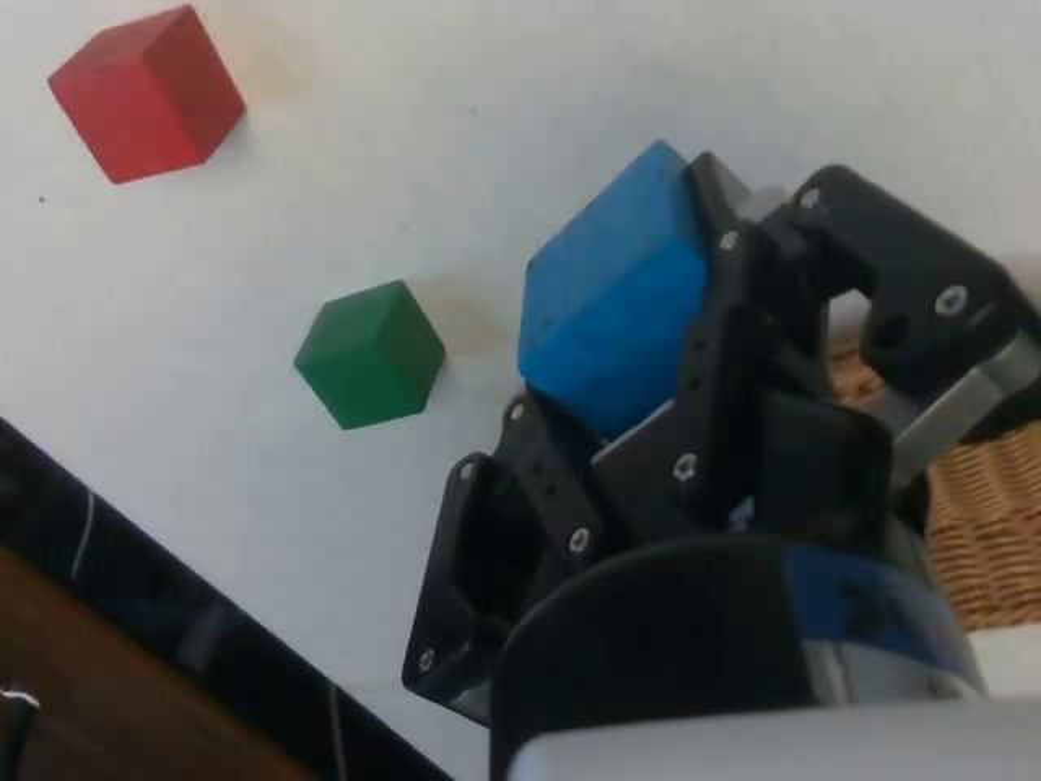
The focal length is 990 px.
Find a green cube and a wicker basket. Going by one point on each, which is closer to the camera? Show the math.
Green cube: at (370, 357), depth ~ 46.8 cm
Wicker basket: at (984, 536), depth ~ 52.0 cm
Compare the depths: 46.8 < 52.0
Closer: green cube
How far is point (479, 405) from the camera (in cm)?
54.9
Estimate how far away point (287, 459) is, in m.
0.61
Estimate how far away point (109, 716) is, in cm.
95.4
